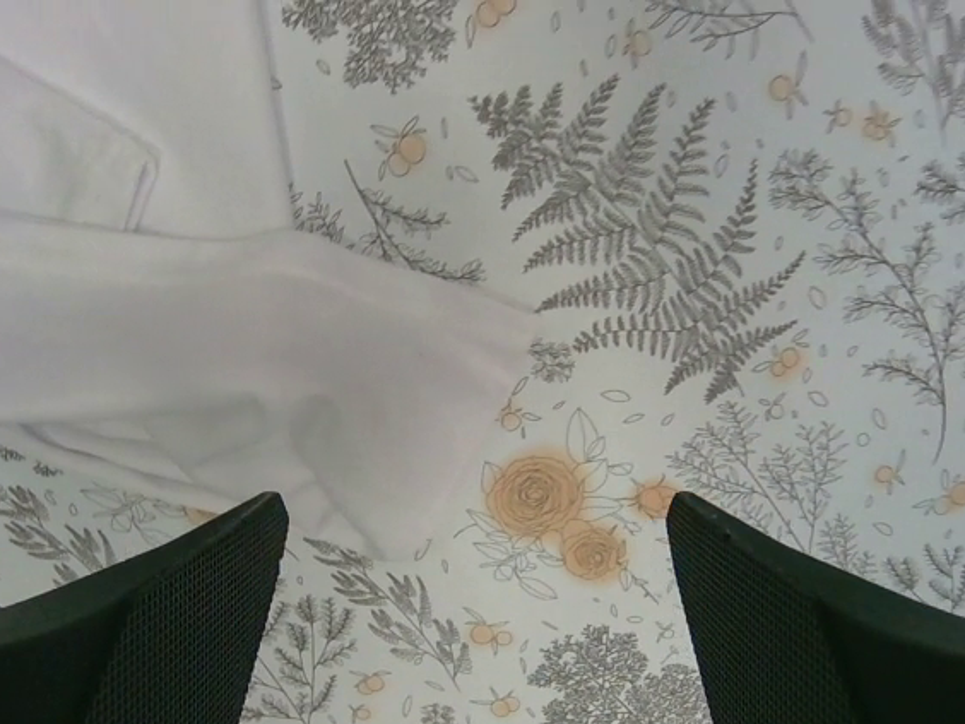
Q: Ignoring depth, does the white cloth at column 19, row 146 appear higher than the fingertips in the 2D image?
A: Yes.
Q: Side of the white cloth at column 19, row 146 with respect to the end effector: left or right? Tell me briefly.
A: Left!
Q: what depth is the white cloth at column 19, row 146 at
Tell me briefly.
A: It's about 24.0cm away.
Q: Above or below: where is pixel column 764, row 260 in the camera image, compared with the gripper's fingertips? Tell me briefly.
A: Pixel column 764, row 260 appears above the gripper's fingertips in the camera image.
